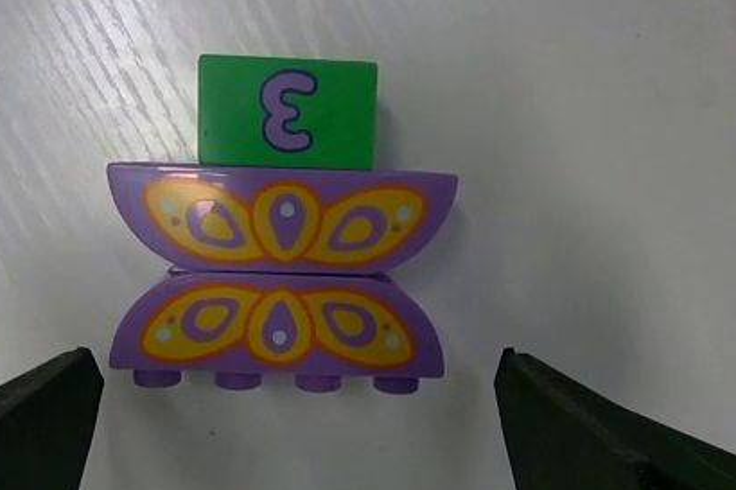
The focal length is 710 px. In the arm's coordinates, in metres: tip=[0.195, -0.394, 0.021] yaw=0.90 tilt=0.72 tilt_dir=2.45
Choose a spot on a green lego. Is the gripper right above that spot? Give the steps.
Green lego: pixel (288, 110)
Where the gripper would land: (296, 371)
Offset right in the image ≈ 0.000 m
Offset up in the image ≈ 0.053 m
Image right, in the arm's axes = (cos(yaw), sin(yaw)) = (cos(0.90), sin(0.90)) = (0.622, 0.783)
Image up, in the arm's axes = (-sin(yaw), cos(yaw)) = (-0.783, 0.622)
Move = offset right × image right + offset up × image up = 0.000 × (0.622, 0.783) + 0.053 × (-0.783, 0.622) = (-0.041, 0.033) m
Target = tip + move = (0.195, -0.394) + (-0.041, 0.033) = (0.154, -0.361) m
Distance to move = √((-0.041)² + 0.033²) = 0.053 m
Lined up (within 0.02 m)? 0.053 ≥ 0.02, so no
